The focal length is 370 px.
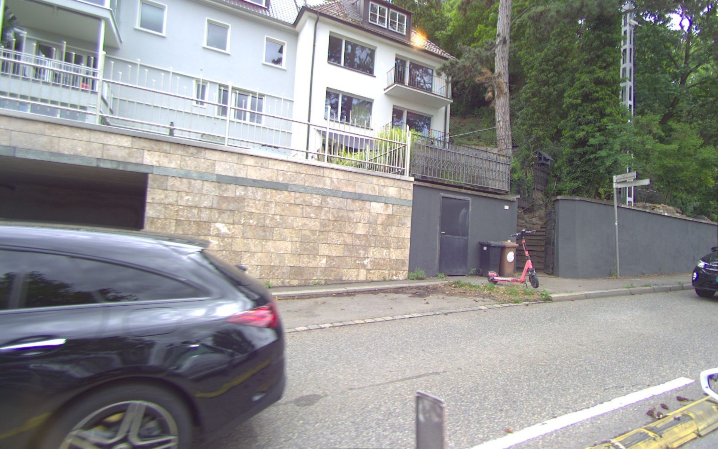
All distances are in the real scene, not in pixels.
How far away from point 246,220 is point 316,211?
4.95 feet

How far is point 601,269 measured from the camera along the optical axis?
10.6 meters

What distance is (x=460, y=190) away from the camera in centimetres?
994

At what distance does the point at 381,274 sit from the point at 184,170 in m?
4.72

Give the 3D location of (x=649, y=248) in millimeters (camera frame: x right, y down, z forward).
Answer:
(9281, 652, 11877)

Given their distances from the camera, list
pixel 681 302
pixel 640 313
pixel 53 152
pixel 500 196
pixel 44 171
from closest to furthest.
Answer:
pixel 53 152 → pixel 640 313 → pixel 681 302 → pixel 44 171 → pixel 500 196

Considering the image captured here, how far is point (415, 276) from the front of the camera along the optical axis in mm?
9052

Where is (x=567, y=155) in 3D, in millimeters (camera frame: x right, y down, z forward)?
(6838, -2288, 12270)

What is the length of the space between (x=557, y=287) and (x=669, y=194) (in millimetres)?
13881

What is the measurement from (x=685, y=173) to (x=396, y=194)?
13194 mm

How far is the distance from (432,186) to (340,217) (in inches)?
106

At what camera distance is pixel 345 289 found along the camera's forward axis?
24.8ft

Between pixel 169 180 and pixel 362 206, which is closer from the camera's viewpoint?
pixel 169 180

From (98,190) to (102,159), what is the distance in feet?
25.7

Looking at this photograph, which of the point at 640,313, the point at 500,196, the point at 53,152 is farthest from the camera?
the point at 500,196

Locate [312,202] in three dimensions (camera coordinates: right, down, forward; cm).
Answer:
(-106, -50, 799)

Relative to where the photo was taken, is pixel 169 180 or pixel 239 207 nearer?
pixel 169 180

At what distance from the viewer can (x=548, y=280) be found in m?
9.04

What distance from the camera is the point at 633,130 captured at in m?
11.2

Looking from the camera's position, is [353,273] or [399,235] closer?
[353,273]

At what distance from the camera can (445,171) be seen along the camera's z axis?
994 cm

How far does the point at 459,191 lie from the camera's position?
9.98 metres

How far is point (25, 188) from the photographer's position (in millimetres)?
11824
